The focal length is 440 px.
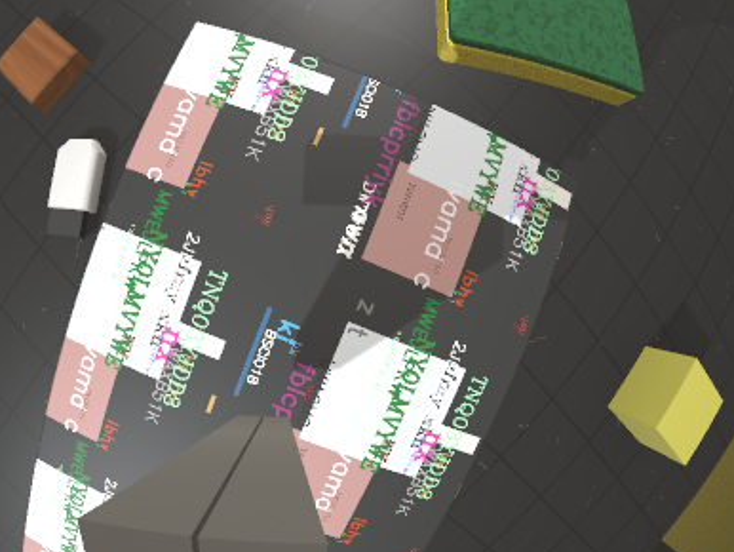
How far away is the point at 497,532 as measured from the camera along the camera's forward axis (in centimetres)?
21.1

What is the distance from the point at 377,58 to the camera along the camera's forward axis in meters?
0.201

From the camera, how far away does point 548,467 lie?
8.47 inches

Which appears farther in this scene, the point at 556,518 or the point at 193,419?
the point at 556,518

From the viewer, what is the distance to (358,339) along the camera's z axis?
0.141 meters

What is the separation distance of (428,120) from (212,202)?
0.077m

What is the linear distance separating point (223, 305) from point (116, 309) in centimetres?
3.7

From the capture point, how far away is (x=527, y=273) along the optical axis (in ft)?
0.493

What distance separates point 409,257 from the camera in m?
0.144

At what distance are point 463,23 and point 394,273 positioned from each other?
0.127m

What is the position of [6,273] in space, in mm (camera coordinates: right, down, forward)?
(-182, -4, 172)

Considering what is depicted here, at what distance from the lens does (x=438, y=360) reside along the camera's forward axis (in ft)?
0.477

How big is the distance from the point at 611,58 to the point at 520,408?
0.190 m

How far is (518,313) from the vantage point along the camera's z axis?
0.491ft

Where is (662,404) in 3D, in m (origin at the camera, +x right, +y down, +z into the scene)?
(0.152, 0.061, 0.185)
